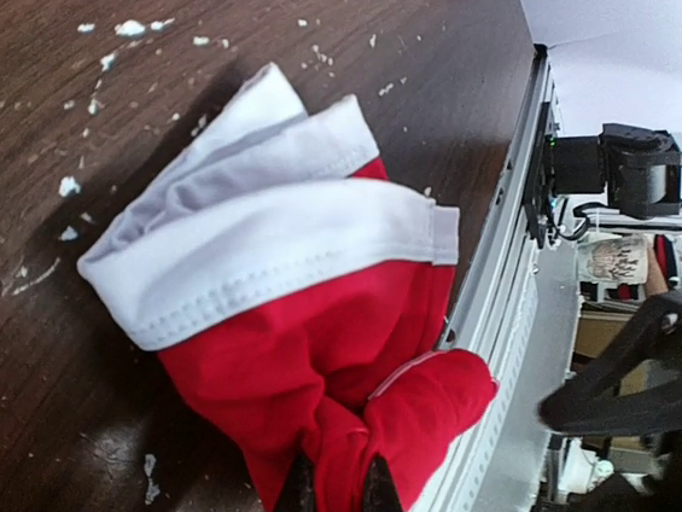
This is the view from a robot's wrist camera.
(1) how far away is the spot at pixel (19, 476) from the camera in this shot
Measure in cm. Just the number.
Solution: 5.7
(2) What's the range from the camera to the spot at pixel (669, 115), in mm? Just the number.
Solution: 467
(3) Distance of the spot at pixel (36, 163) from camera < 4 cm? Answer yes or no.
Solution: No
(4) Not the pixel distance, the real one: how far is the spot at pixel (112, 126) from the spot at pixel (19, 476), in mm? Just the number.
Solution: 78
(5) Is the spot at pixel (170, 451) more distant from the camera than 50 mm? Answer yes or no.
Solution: Yes
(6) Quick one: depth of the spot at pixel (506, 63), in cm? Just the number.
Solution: 31.4
